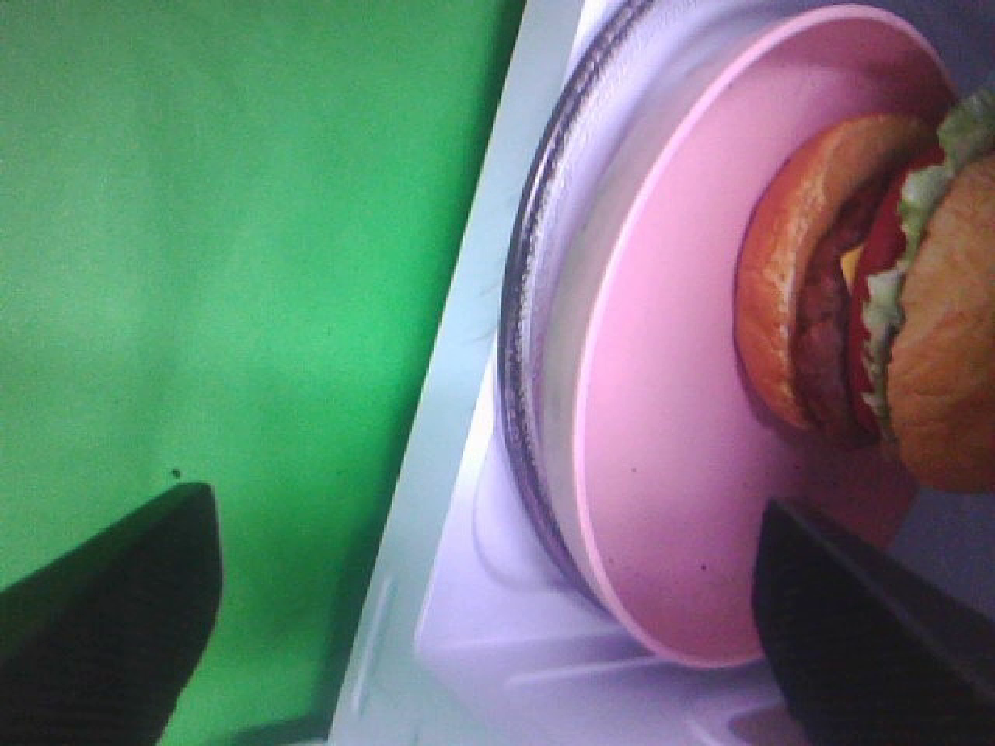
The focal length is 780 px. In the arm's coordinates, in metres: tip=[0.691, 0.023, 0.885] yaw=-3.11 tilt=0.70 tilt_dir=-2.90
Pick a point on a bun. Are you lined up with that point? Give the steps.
Bun: pixel (941, 372)
Going straight down, the gripper lands at: (213, 387)
Error right in the image ≈ 0.136 m
Error up in the image ≈ 0.008 m
Image right, in the arm's axes = (cos(yaw), sin(yaw)) = (cos(-3.11), sin(-3.11)) = (-1.000, -0.032)
Image up, in the arm's axes = (-sin(yaw), cos(yaw)) = (0.032, -1.000)
Move = error right × image right + error up × image up = 0.136 × (-1.000, -0.032) + 0.008 × (0.032, -1.000) = (-0.136, -0.012) m
Target = tip + move = (0.691, 0.023) + (-0.136, -0.012) = (0.555, 0.011) m
Distance to move = √((-0.136)² + (-0.012)²) = 0.137 m
Lined up (within 0.02 m)? 0.137 ≥ 0.02, so no
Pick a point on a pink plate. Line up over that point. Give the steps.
Pink plate: pixel (664, 457)
Going straight down, the gripper lands at: (213, 387)
Error right in the image ≈ 0.118 m
Error up in the image ≈ -0.031 m
Image right, in the arm's axes = (cos(yaw), sin(yaw)) = (cos(-3.11), sin(-3.11)) = (-1.000, -0.032)
Image up, in the arm's axes = (-sin(yaw), cos(yaw)) = (0.032, -1.000)
Move = error right × image right + error up × image up = 0.118 × (-1.000, -0.032) + (-0.031) × (0.032, -1.000) = (-0.119, 0.027) m
Target = tip + move = (0.691, 0.023) + (-0.119, 0.027) = (0.572, 0.050) m
Distance to move = √((-0.119)² + 0.027²) = 0.122 m
Already lined up (within 0.02 m)? 0.122 ≥ 0.02, so no
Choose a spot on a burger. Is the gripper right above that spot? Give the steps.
Burger: pixel (865, 272)
Going straight down, the gripper lands at: (213, 387)
Error right in the image ≈ 0.139 m
Error up in the image ≈ 0.031 m
Image right, in the arm's axes = (cos(yaw), sin(yaw)) = (cos(-3.11), sin(-3.11)) = (-1.000, -0.032)
Image up, in the arm's axes = (-sin(yaw), cos(yaw)) = (0.032, -1.000)
Move = error right × image right + error up × image up = 0.139 × (-1.000, -0.032) + 0.031 × (0.032, -1.000) = (-0.138, -0.035) m
Target = tip + move = (0.691, 0.023) + (-0.138, -0.035) = (0.553, -0.012) m
Distance to move = √((-0.138)² + (-0.035)²) = 0.142 m
Lined up (within 0.02 m)? 0.142 ≥ 0.02, so no
